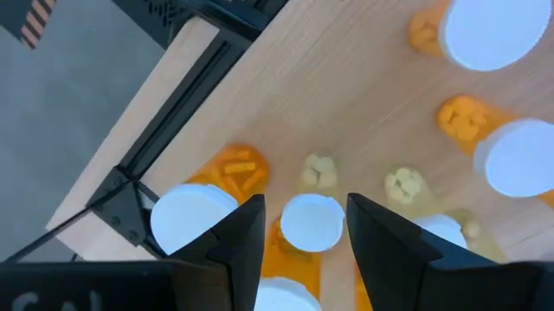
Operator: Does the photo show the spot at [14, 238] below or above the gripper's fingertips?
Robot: below
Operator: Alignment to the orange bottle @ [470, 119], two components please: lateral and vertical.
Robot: 8.7cm to the right / 2.6cm up
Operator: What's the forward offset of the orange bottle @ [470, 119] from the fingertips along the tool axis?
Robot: about 4.3cm
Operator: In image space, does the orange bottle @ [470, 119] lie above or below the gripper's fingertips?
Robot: above
